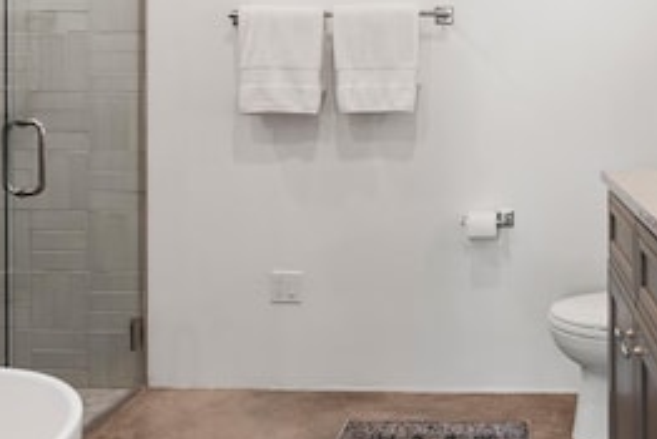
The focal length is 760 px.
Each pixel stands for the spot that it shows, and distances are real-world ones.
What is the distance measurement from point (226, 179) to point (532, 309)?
3.76 feet

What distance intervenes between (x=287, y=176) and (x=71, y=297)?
0.74 metres

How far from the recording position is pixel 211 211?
280 centimetres

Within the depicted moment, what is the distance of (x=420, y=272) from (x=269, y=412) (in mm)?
646

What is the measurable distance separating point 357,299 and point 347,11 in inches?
38.8

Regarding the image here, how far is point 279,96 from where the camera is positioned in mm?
2589

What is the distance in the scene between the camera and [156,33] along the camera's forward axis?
276 cm

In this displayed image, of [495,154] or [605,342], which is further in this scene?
[495,154]

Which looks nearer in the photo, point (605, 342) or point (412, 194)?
point (605, 342)

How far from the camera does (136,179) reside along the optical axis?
9.23ft

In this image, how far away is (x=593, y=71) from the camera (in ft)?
7.92

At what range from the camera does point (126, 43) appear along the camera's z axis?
2.72 m

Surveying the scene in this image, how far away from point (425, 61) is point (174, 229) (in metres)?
1.05

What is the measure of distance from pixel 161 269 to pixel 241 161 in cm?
47

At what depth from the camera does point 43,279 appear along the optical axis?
252cm

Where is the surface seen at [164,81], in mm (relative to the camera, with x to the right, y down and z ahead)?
(-551, -493, 2784)

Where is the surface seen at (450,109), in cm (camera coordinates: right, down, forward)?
(42, -38, 255)

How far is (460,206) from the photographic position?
259cm

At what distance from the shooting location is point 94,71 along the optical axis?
8.60 ft

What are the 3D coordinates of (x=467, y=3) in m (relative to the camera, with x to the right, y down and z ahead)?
(0.47, -0.73, 2.47)
